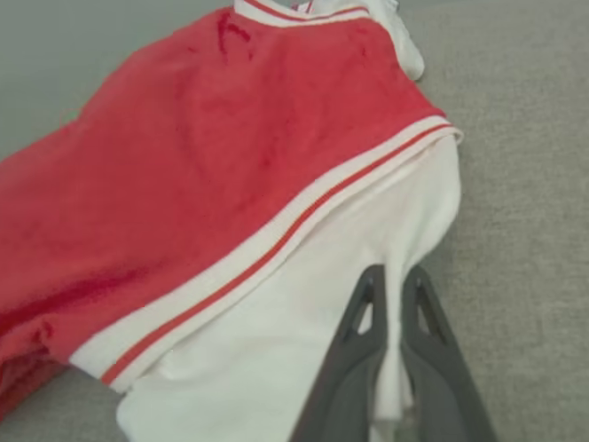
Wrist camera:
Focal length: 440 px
Roughly how far is the surface at <57, 110> from the surface at <14, 322> in the actual scene? Roughly is fine.
=> In the real scene, the surface at <57, 110> and the surface at <14, 322> are separated by 21 cm, point to point.
in the picture how much farther away the surface at <57, 110> is than the surface at <121, 367>
Roughly is fine.
=> Compared with the surface at <121, 367>, the surface at <57, 110> is farther from the lens by 18 cm.
Looking at this photo, what's the depth of the surface at <217, 387>? Roughly is fine.
=> Judging by eye, the surface at <217, 387> is 13 cm from the camera.
Work out how far the surface at <582, 342> is from the camera's viewpoint. Roughly is fine.
=> Looking through the camera, the surface at <582, 342> is about 11 cm away.
